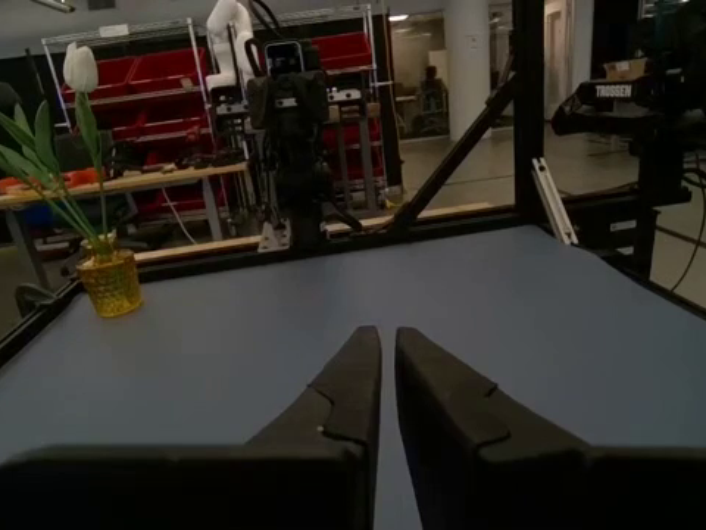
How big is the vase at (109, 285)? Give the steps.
Actual size ≈ 8.1 cm
Opposite edges: (104, 254), (114, 315)
Size in the image = √((114 − 104)² + (315 − 254)²) = 62 px
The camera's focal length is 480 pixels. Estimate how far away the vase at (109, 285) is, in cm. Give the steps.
Distance from the camera = focal length × actual size / size in the image = 480 × 8.1 / 62 = 62.7 cm
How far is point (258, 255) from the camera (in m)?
0.752
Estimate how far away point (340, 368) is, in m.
0.082
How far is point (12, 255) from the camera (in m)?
4.304
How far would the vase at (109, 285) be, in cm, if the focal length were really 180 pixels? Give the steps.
Distance from the camera = focal length × actual size / size in the image = 180 × 8.1 / 62 = 23.5 cm
